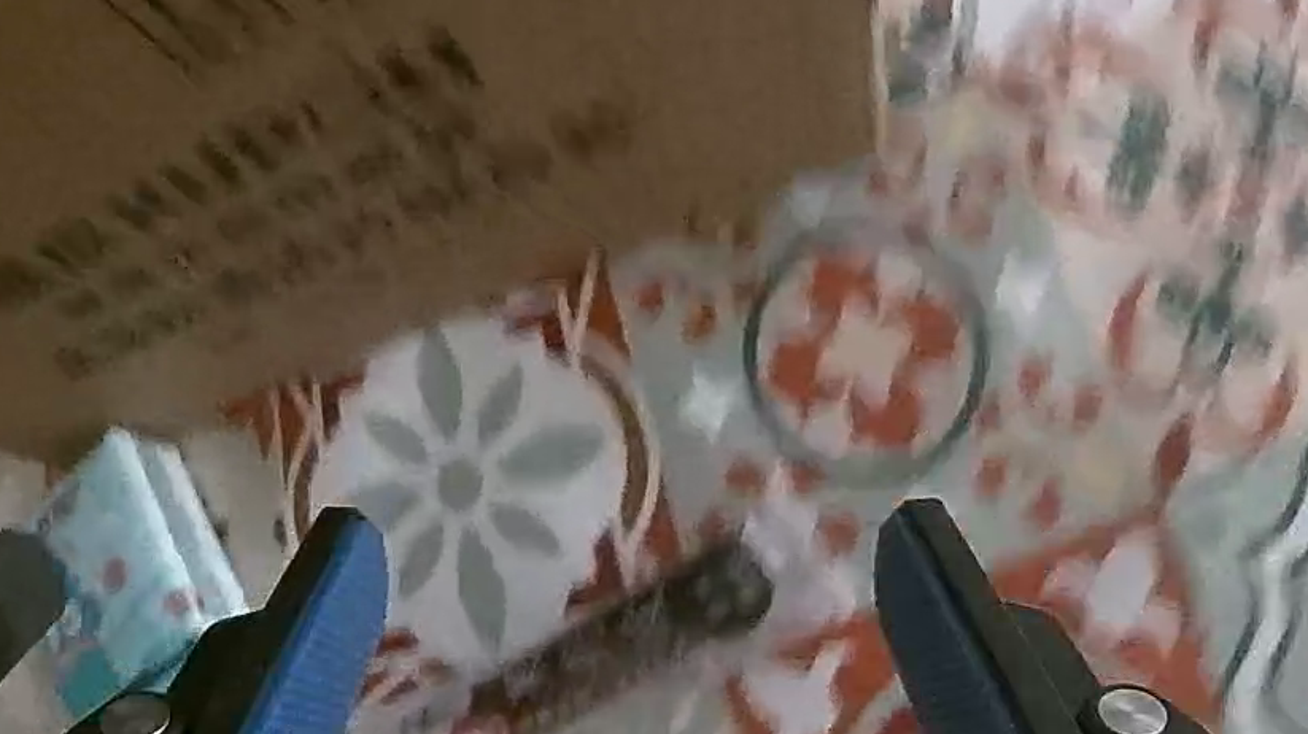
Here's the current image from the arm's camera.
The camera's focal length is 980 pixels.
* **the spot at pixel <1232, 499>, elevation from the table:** 0.0 cm
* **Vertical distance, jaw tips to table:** 6.8 cm
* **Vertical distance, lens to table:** 19.6 cm
